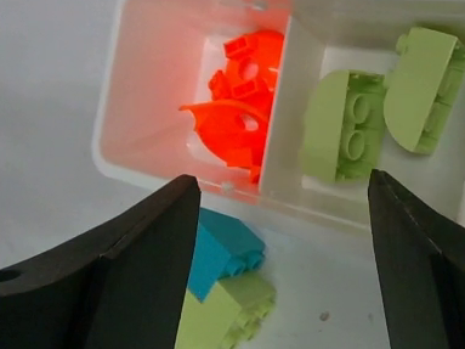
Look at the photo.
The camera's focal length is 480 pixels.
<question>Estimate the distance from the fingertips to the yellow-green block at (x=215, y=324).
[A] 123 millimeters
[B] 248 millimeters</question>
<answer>[A] 123 millimeters</answer>
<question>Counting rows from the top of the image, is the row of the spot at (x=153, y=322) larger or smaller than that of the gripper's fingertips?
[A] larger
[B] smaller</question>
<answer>[A] larger</answer>
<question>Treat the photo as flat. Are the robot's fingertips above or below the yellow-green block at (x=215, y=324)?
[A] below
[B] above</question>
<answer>[B] above</answer>
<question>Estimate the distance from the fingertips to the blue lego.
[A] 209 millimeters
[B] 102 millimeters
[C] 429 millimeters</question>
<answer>[B] 102 millimeters</answer>
